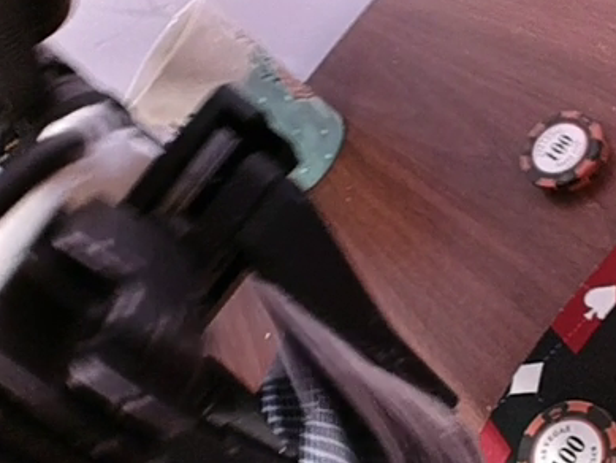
For my depth test, please say which of the spot at pixel (423, 88) and the spot at pixel (406, 29) is the farther object. the spot at pixel (406, 29)
For the spot at pixel (301, 56) and the spot at pixel (374, 246), how much farther from the camera is the first? 22.1 centimeters
How much distance separates the camera from the spot at pixel (304, 133)? 36.1 centimeters
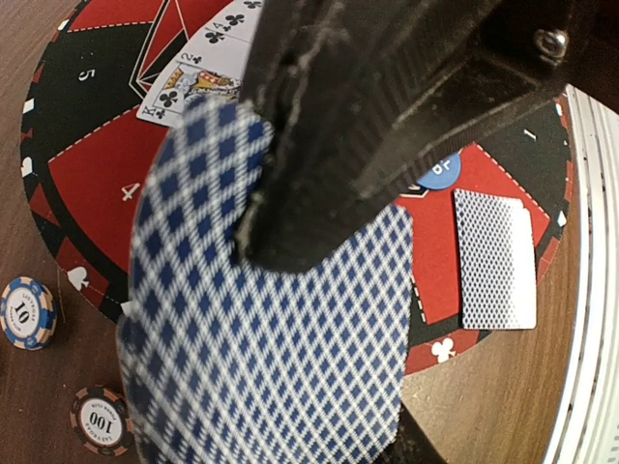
For my depth test, please say which of the spot at pixel (514, 215) and the spot at pixel (579, 149) is the farther object. the spot at pixel (579, 149)
How much distance separates the camera from the spot at pixel (548, 354)? 18.5 centimeters
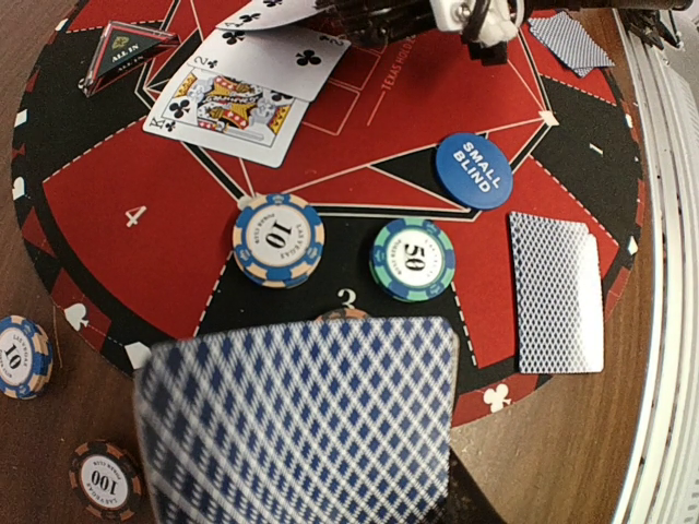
For my depth test, please say which of the spot at pixel (82, 112) and the spot at pixel (609, 47) is the farther object. the spot at pixel (609, 47)
How much distance separates the camera from the spot at pixel (384, 269)? 16.3 centimeters
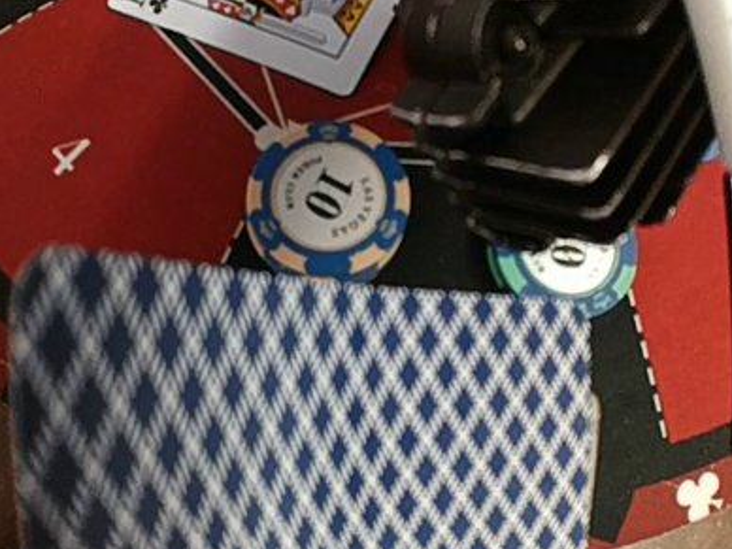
For my depth test, please say which of the spot at pixel (438, 495) and the spot at pixel (34, 214) is the farther object. the spot at pixel (34, 214)
How much distance separates the camera from the spot at pixel (670, 532)? 15.4 centimeters
